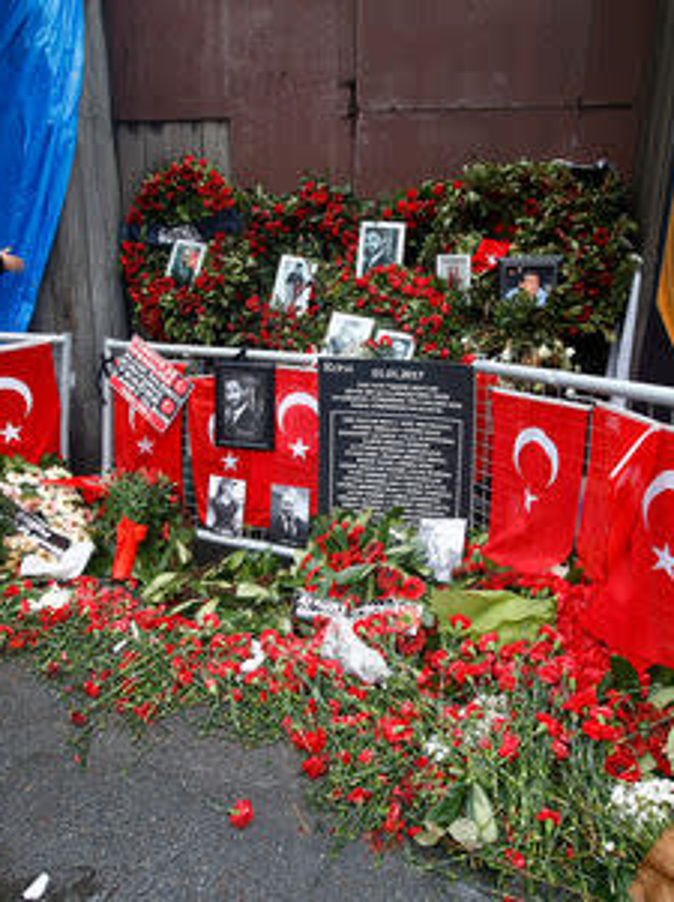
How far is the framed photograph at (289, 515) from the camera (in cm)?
349.4
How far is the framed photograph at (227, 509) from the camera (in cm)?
363.5
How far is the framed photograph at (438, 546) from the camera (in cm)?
302.5
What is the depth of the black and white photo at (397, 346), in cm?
472.3
